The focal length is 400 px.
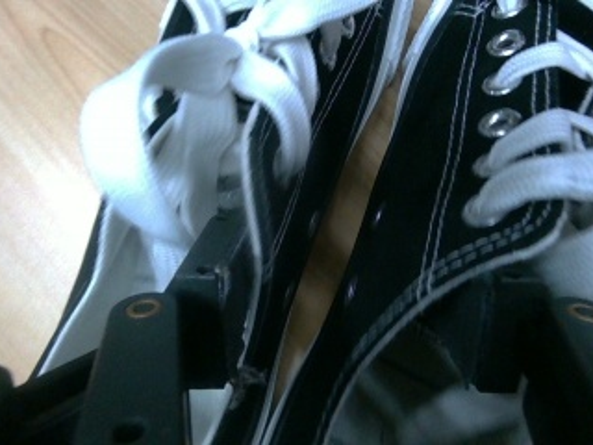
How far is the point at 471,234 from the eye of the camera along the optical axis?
0.082 metres

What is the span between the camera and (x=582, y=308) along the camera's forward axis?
0.064 meters

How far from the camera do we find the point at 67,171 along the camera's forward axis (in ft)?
0.564

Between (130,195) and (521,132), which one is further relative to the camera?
(521,132)

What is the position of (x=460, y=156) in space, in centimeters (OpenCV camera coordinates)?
(4.1, -1.6, 10.0)

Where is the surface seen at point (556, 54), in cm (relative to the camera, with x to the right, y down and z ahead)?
(6.9, -4.5, 10.6)

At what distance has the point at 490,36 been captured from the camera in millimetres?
118

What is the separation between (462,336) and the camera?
0.252 ft

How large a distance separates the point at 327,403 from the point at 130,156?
5.8 centimetres

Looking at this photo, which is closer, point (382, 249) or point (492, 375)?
point (492, 375)

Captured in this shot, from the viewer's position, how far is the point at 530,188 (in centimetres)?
7.8

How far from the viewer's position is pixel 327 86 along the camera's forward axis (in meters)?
0.116

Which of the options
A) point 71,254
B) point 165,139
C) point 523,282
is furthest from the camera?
point 71,254

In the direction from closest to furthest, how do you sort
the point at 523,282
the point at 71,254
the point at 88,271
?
1. the point at 523,282
2. the point at 88,271
3. the point at 71,254

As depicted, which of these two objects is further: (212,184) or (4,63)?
(4,63)

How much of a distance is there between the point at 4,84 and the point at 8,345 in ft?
0.379

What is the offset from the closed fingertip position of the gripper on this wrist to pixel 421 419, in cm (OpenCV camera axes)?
(3.2, 5.8, 1.9)

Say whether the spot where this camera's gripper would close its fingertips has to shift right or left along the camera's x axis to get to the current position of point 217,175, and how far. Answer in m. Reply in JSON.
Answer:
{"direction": "left", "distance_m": 0.027}

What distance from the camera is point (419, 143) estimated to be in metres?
0.104

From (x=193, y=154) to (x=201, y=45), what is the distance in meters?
0.024

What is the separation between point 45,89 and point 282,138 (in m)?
0.153

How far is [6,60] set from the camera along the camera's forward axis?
0.184m

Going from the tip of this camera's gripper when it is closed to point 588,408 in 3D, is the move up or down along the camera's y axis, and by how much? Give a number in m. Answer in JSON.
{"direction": "down", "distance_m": 0.017}

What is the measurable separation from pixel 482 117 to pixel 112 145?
3.48 inches

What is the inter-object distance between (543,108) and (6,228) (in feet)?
0.650

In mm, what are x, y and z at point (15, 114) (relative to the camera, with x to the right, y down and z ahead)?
(-125, -48, 179)

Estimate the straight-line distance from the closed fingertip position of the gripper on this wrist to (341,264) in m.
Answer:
0.047
